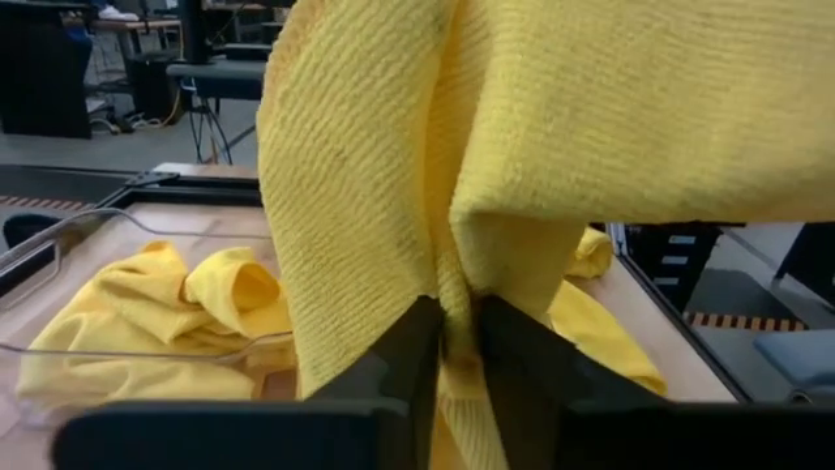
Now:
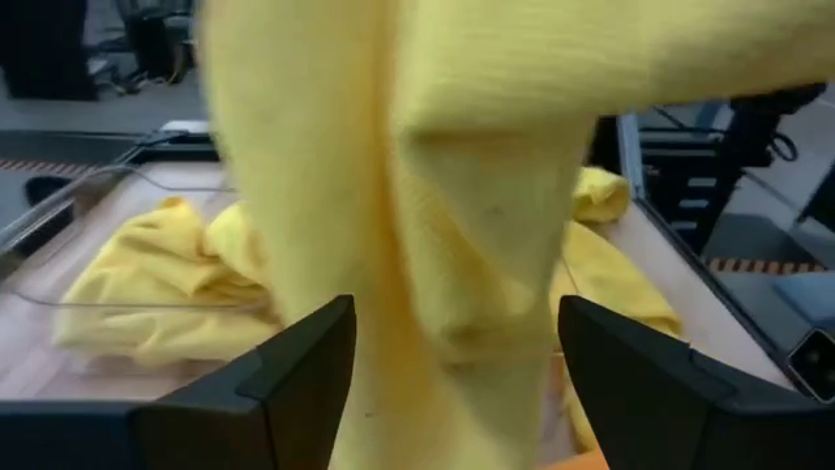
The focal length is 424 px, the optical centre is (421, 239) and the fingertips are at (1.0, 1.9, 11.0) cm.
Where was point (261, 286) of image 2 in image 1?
[242, 335]
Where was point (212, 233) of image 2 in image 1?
[195, 278]
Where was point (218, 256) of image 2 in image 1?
[200, 303]
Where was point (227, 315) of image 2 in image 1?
[203, 365]
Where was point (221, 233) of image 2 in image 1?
[204, 279]
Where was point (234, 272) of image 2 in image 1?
[214, 320]
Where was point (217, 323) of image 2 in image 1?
[192, 373]
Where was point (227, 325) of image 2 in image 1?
[202, 376]
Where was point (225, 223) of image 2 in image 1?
[209, 269]
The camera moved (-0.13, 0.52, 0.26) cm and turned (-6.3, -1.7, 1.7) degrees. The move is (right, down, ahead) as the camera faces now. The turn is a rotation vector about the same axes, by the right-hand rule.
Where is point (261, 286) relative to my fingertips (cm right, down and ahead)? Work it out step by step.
Match in image 1: (242, 335)
Lens distortion: small
With the camera's turn undone = (242, 335) rotated by (6.3, 1.7, -1.7) degrees = (262, 291)
Disparity in y = 291 - 286 = 5 px, too small to triangulate
Depth by eye ≈ 32.2 cm
Right of the camera = (x - centre x) × depth / focal length = (261 - 421) × 32.2 / 424 = -12.2 cm
Down from the camera = (y - centre y) × depth / focal length = (286 - 239) × 32.2 / 424 = 3.6 cm
From the fingertips = (right, down, depth) - fingertips = (-12.2, 3.6, 32.2) - (1.0, 1.9, 11.0) = (-13.2, 1.7, 21.2) cm
If I closed now, would that point be between the fingertips? no
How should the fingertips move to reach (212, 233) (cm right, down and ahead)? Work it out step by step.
Match in image 1: (195, 278)
Lens distortion: small
With the camera's turn undone = (195, 278) rotated by (6.3, 1.7, -1.7) degrees = (212, 237)
Disparity in y = 237 - 233 = 4 px, too small to triangulate
Depth by eye ≈ 31.9 cm
Right of the camera ≈ -15.9 cm
Down from the camera ≈ -0.5 cm
From the fingertips = (right, down, depth) - fingertips = (-15.9, -0.5, 31.9) - (1.0, 1.9, 11.0) = (-16.9, -2.4, 20.9) cm
If I closed now, would that point be between the fingertips? no
